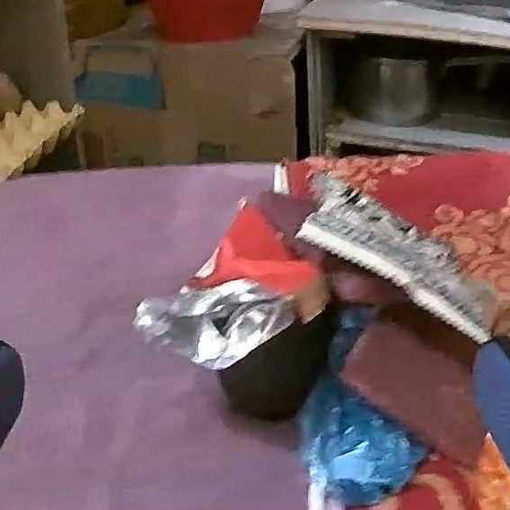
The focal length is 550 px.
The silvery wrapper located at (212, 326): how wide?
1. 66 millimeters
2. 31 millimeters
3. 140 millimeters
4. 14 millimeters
2

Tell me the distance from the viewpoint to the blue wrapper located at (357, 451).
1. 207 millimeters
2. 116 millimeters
1

